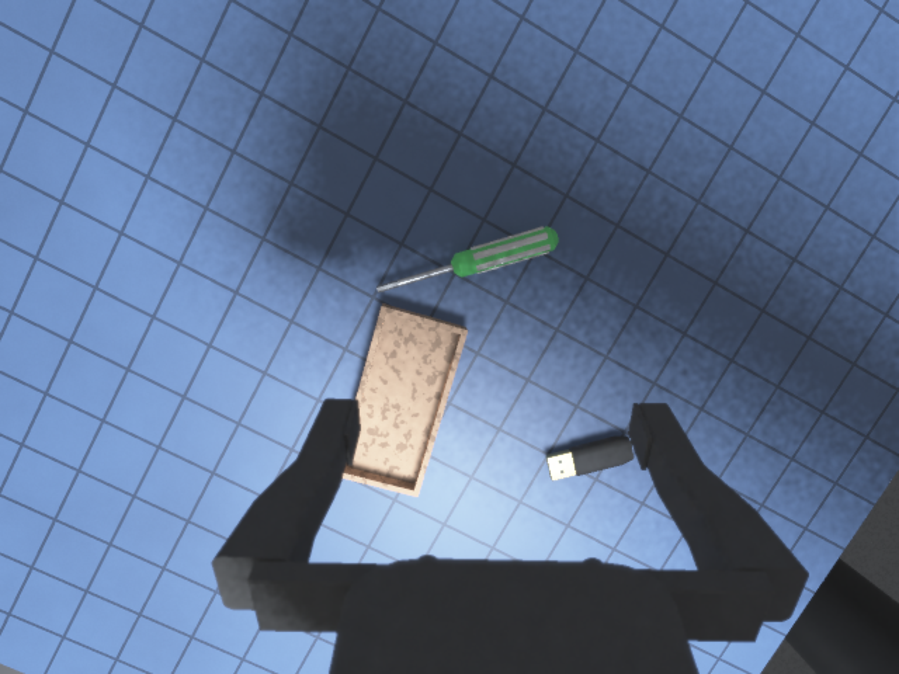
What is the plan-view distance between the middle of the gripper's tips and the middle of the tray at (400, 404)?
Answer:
Approx. 3.8 cm
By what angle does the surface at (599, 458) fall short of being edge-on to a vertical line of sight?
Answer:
Approx. 89 deg
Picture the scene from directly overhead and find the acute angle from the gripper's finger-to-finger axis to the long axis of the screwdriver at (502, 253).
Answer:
Approx. 17 deg
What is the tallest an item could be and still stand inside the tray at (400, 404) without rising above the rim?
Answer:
Approx. 0.8 cm
